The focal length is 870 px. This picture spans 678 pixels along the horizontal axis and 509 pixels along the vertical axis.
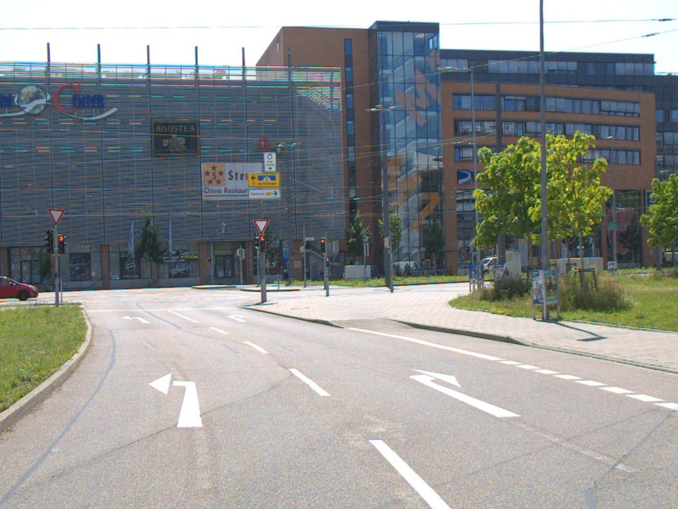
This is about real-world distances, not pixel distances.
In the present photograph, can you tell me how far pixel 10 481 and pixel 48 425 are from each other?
2.48 metres

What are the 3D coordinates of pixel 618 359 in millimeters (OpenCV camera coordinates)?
(4661, 1677, 14772)

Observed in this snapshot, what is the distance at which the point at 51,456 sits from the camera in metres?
7.29

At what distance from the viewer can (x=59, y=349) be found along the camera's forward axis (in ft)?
52.9

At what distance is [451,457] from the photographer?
723cm

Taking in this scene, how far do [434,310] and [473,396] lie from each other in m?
17.9

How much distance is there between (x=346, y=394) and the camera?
11041mm

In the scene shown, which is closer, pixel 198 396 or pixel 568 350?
pixel 198 396

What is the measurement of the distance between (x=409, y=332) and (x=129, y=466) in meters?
16.1

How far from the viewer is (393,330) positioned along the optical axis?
2364cm

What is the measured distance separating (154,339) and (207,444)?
1362 centimetres

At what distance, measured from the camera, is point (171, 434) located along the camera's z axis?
832 cm

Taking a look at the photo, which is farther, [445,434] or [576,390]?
[576,390]

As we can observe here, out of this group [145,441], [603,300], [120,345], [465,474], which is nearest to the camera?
[465,474]

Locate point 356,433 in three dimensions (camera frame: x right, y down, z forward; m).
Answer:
(0.16, 1.63, 8.33)

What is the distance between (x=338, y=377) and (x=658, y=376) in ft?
15.0

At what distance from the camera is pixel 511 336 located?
19120 millimetres

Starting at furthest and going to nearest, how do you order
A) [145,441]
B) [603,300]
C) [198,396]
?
1. [603,300]
2. [198,396]
3. [145,441]

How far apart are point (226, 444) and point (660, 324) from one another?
14.1 m

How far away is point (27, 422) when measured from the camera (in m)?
8.97

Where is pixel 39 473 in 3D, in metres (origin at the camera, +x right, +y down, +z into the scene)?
(-2.32, 1.61, 6.63)

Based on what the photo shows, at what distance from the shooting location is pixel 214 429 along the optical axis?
8.63 m

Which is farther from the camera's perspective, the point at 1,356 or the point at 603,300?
the point at 603,300
